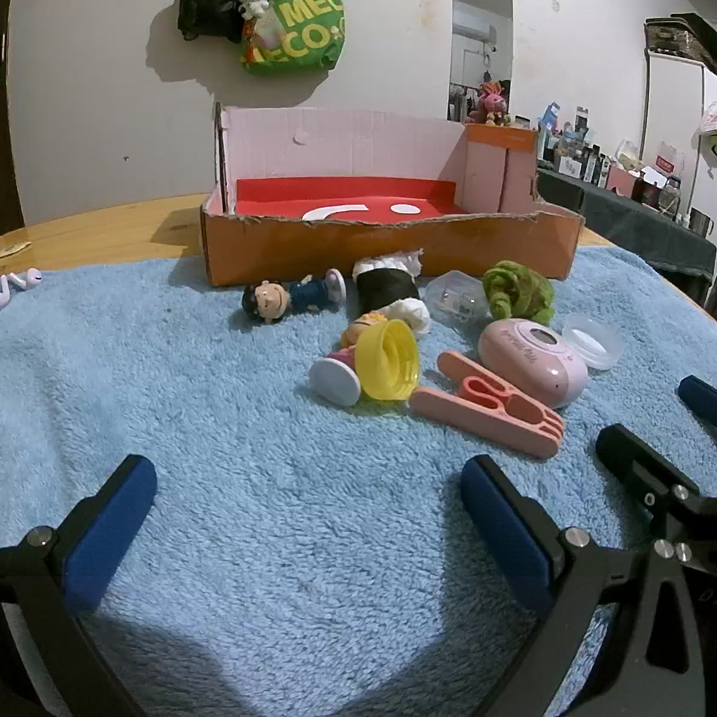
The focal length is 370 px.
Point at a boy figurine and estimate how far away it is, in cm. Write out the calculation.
Location: (265, 303)
Opposite edges: (242, 306), (344, 284)
Size in the image = sqrt((344 - 242)^2 + (306 - 284)^2) = 104 px
True size: about 5.3 cm
Depth = focal length * true size / size in the image = 370 * 5.3 / 104 = 18.9 cm
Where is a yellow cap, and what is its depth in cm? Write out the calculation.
Location: (385, 351)
Opposite edges: (387, 321), (387, 400)
Size in the image = 400 - 321 = 79 px
True size: about 2.9 cm
Depth = focal length * true size / size in the image = 370 * 2.9 / 79 = 13.6 cm
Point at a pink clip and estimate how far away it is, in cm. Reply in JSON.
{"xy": [491, 408], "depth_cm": 12.3}
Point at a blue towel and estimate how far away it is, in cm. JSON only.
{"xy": [308, 564], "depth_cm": 8.9}
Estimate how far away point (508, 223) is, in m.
0.191
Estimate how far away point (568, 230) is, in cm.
20.9
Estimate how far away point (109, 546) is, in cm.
7.3
